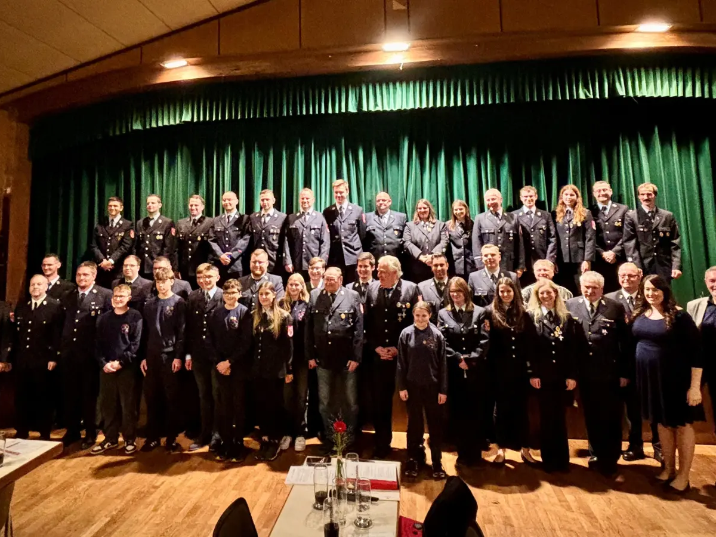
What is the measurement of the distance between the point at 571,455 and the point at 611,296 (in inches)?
55.5

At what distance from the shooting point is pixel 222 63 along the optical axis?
17.3ft

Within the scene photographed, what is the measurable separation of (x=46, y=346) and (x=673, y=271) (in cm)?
621

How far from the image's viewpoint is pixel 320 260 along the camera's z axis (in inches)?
174

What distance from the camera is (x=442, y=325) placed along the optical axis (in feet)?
12.9

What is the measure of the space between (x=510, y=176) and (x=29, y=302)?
216 inches

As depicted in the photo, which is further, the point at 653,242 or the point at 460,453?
the point at 653,242

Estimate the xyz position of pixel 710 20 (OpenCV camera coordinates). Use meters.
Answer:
(3.48, -2.45, 4.89)

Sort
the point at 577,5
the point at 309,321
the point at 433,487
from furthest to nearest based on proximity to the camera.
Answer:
the point at 577,5
the point at 309,321
the point at 433,487

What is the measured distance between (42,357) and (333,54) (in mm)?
4251

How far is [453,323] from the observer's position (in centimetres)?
389

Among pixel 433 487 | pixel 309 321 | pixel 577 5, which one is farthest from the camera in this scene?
pixel 577 5

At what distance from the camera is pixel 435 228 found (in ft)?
17.1

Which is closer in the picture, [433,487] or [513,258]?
[433,487]

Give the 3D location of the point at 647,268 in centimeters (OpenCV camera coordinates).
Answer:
(294, 0, 500)

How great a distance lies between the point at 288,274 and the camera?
5440 millimetres

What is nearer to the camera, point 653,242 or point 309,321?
point 309,321

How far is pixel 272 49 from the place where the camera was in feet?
17.0

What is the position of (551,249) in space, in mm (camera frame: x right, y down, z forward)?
(2008, -195, 5076)

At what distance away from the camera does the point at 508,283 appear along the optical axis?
12.6 ft

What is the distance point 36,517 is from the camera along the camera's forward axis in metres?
2.95

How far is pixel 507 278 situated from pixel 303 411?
7.03 ft

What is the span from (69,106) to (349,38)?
3.56m
